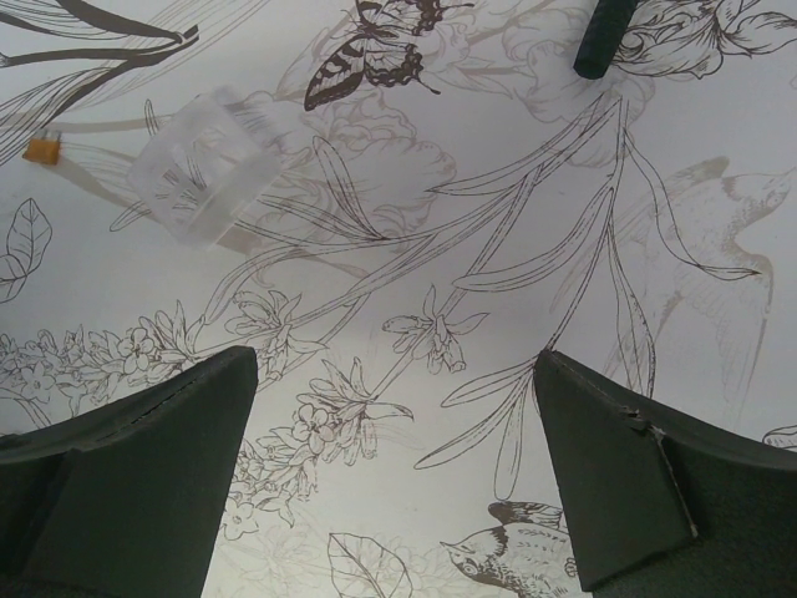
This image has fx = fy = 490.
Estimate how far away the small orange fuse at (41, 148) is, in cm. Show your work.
Physical span ≈ 2.0 cm
Edge pixels: (40, 164), (44, 129)
Span in the image = √((44 - 40)² + (164 - 129)²) = 35 px
Distance = focal length · physical span / span in the image = 490 · 2.0 / 35 = 28.0 cm
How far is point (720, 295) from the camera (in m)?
0.197
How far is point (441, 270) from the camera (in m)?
0.220
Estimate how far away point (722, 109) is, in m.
0.204
